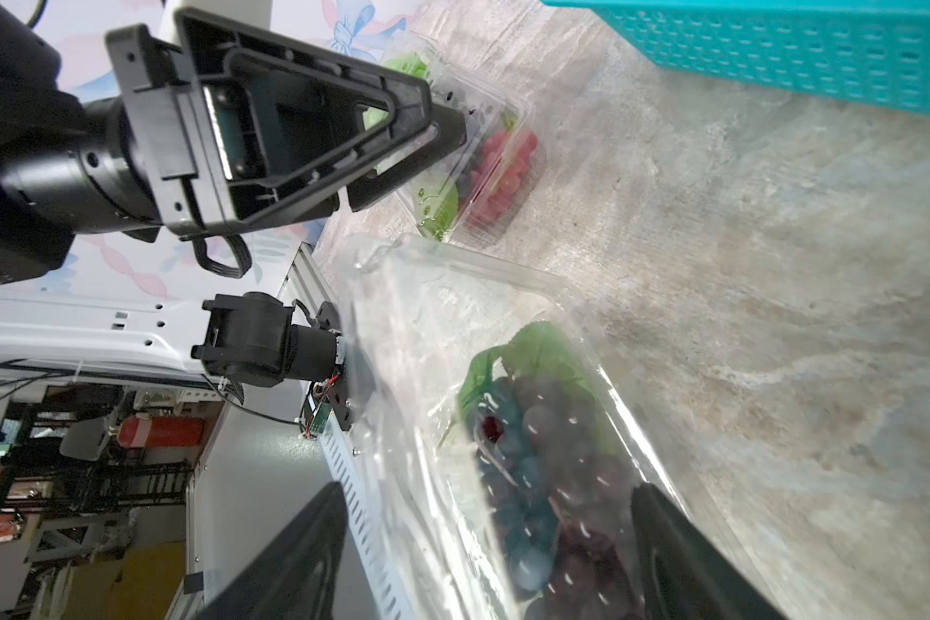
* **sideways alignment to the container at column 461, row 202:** Left by 1.7 in
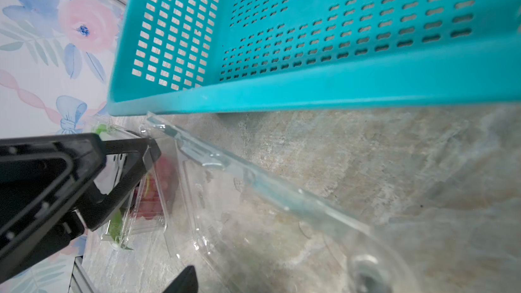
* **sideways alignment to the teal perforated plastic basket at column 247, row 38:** Left by 1.9 in
